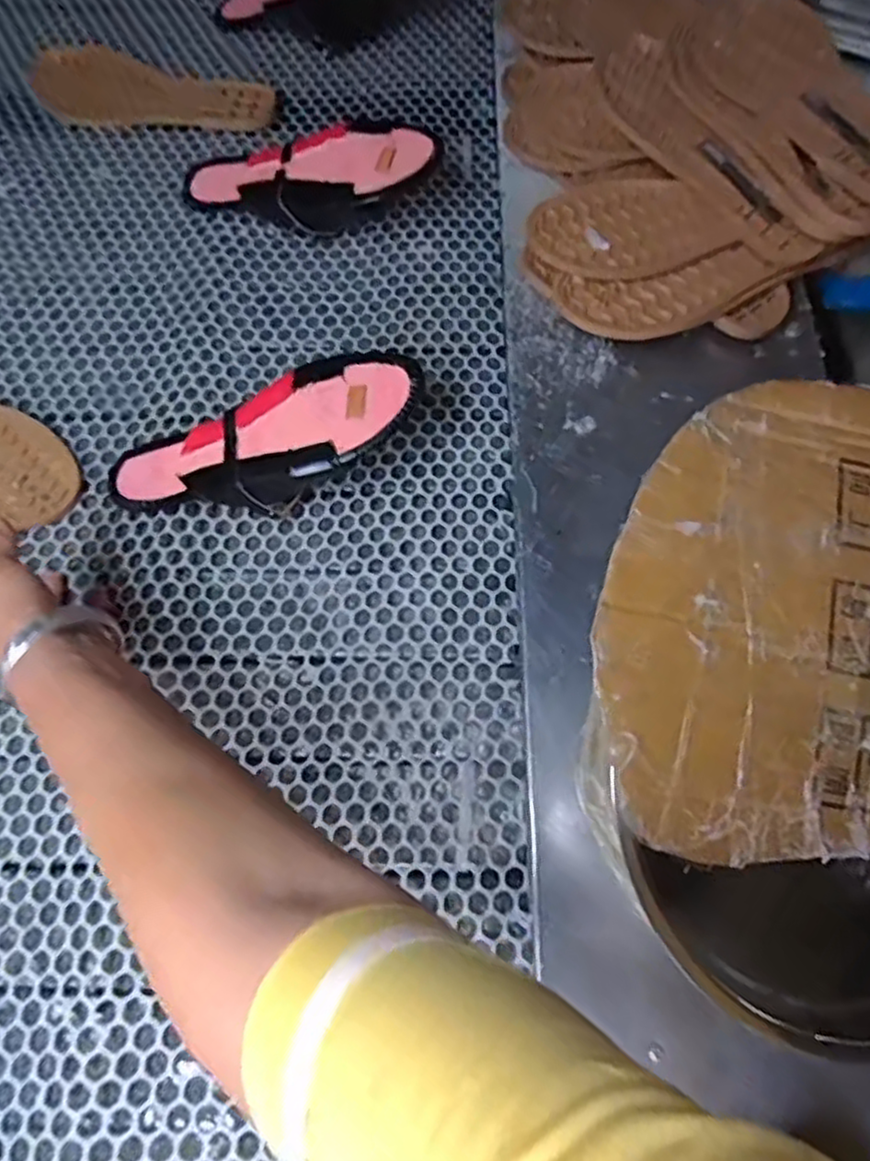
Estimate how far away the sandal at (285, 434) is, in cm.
50.0
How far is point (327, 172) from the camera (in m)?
0.552
